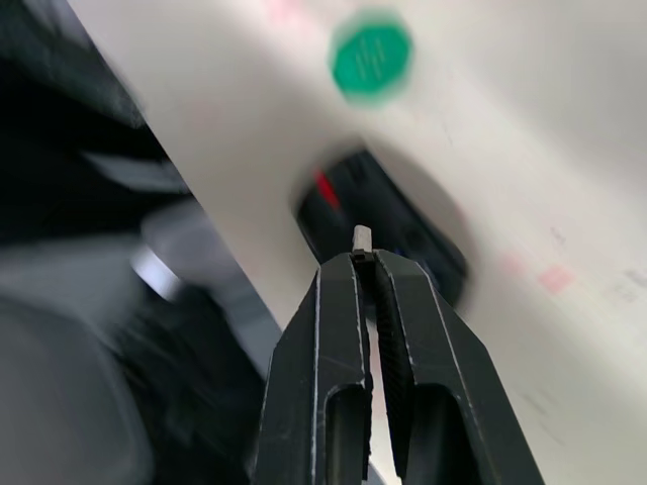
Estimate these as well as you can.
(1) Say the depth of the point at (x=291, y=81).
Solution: 9.3 inches.
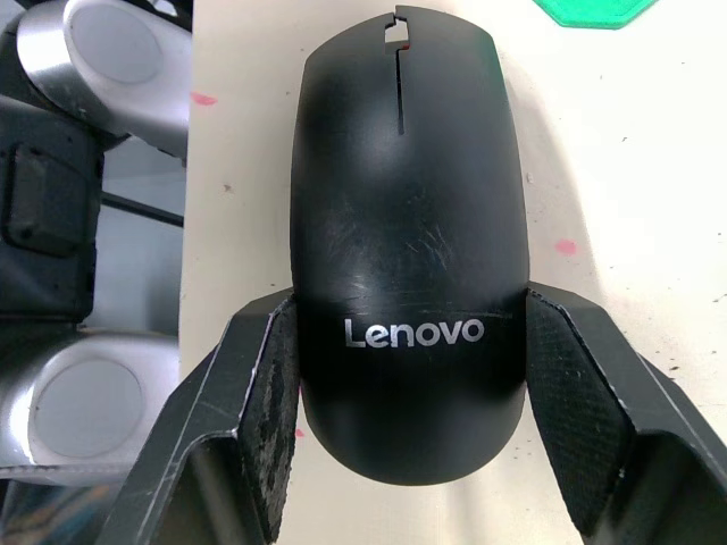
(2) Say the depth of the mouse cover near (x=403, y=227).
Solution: 3.4 inches.
